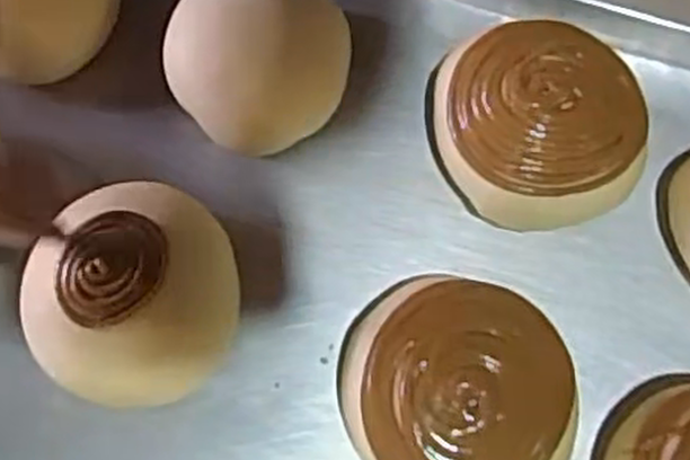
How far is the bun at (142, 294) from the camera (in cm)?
38.2
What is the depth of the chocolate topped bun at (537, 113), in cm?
41.3
